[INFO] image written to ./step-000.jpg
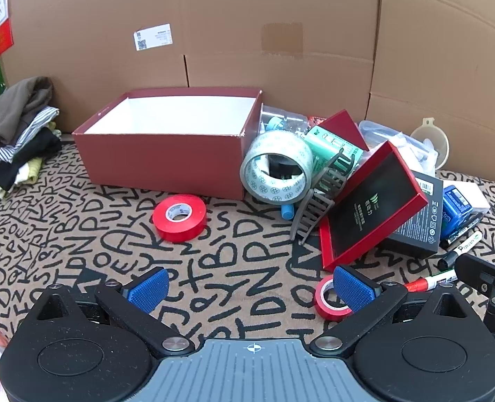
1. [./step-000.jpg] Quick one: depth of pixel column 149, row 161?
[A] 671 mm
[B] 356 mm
B
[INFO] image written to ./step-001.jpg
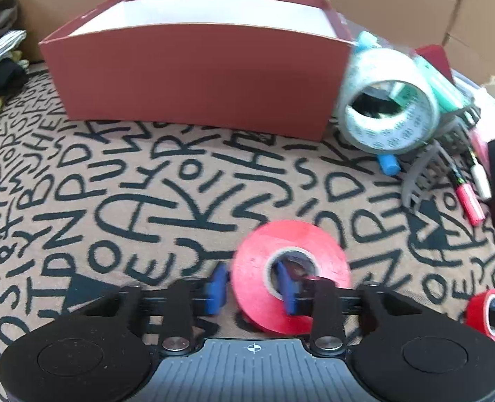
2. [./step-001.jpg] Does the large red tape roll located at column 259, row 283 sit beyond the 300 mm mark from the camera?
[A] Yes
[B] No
B
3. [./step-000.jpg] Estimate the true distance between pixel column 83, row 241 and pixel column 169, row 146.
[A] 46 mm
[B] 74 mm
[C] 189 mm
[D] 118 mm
C
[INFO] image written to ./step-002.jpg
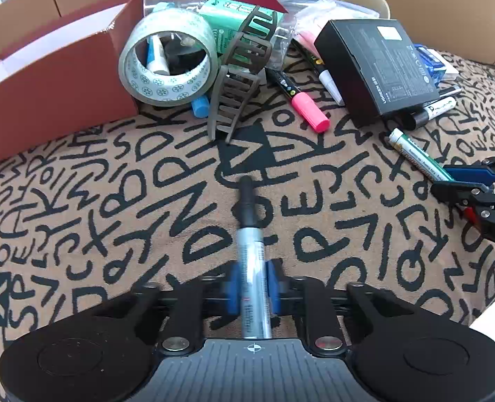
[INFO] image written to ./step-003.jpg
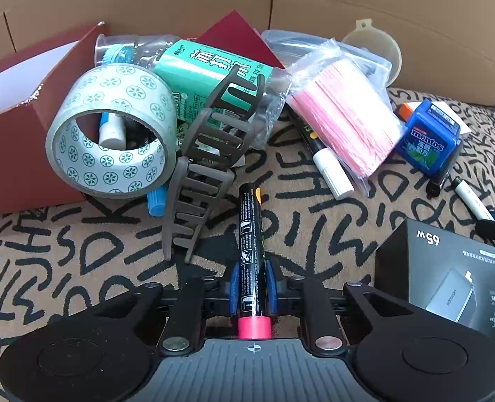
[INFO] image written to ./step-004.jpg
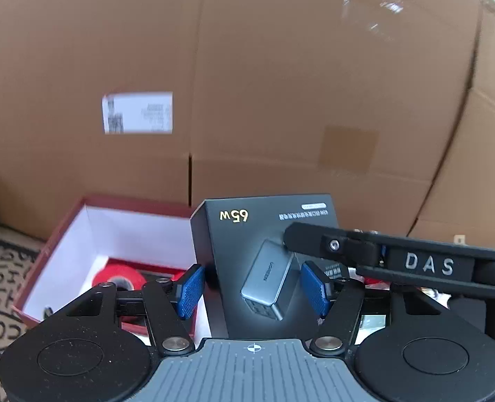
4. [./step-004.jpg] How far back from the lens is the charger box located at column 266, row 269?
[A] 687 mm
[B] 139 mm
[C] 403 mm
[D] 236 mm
B
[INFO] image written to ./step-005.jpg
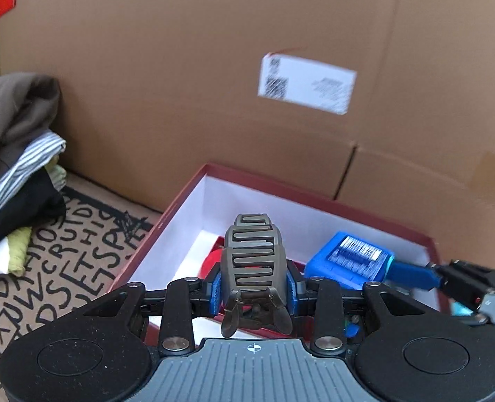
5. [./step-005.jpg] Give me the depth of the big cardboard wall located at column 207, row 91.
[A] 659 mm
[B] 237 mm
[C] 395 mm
B
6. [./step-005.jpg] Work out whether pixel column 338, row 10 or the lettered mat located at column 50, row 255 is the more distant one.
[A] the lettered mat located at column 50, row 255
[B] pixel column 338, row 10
A
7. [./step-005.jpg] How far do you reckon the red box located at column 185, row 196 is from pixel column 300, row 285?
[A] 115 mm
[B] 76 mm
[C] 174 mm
C
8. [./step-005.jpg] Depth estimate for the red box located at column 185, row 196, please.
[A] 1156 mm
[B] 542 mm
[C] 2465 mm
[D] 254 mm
D
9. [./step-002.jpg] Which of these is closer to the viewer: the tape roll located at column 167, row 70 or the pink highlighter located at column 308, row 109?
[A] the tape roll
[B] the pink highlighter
B
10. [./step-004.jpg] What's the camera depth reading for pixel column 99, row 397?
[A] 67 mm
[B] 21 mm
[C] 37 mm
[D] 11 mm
C
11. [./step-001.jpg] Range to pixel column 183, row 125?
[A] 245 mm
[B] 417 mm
A
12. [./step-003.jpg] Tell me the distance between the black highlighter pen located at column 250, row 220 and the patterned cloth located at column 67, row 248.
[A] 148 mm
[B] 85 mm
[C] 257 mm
A
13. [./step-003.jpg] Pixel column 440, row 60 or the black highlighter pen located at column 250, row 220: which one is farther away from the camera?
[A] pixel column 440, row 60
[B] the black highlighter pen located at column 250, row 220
A
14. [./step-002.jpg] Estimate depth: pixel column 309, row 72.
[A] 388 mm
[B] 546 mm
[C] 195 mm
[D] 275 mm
D
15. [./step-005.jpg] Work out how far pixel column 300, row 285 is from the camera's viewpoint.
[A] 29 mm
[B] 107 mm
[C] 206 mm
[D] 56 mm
B
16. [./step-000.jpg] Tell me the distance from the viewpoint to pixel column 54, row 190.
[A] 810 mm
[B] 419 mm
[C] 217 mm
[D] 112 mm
B
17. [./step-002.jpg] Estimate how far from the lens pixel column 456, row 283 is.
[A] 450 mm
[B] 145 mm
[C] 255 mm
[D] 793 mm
B
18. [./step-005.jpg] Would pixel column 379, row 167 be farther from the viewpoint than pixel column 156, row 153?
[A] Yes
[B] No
B
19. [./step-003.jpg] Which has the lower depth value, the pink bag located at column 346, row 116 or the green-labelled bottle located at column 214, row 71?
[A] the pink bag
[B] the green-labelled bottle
B
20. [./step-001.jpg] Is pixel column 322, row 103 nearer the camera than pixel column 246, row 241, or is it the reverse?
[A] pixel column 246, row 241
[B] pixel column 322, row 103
A
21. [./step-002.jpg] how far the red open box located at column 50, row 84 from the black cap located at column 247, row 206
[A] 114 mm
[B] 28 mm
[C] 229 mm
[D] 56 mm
C
